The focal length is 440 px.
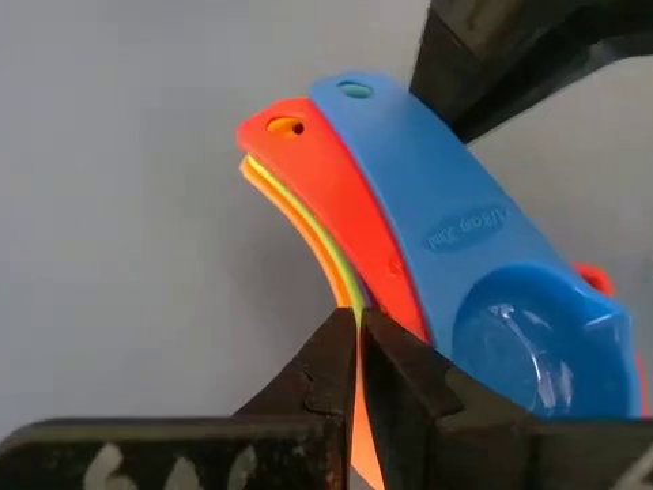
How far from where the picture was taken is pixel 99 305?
0.136 m

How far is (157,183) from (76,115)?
0.039 metres

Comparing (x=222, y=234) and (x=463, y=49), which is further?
(x=222, y=234)

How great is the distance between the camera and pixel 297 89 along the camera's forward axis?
0.191m

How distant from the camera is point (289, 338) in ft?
0.492

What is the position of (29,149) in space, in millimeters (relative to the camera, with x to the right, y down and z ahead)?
(-102, -33, 148)

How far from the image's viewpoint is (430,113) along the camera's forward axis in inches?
4.80

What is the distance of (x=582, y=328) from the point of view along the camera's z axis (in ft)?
0.344

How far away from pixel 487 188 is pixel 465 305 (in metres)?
0.030

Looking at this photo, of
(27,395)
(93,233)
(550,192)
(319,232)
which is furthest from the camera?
(550,192)

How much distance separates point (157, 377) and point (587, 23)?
156 mm

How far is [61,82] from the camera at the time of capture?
0.525 ft

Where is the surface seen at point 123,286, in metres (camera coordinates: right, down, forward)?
(-0.066, 0.013, 0.141)

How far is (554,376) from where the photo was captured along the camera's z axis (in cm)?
10.5

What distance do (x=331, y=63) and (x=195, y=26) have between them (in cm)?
6.1

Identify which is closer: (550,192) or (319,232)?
(319,232)

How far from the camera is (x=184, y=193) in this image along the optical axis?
15.8cm
